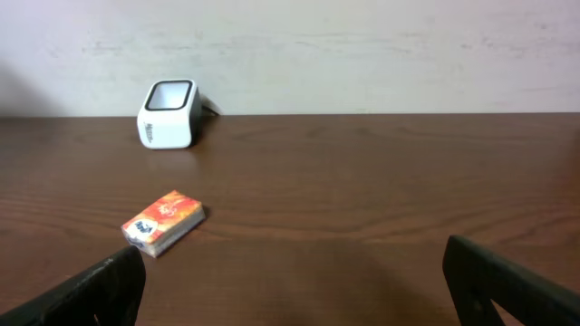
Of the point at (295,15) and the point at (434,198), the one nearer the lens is the point at (434,198).
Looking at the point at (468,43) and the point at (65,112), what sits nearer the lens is the point at (468,43).
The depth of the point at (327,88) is 0.58 m.
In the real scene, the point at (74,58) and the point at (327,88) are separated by 0.51 m, point to point.
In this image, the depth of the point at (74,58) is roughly 0.58 m.
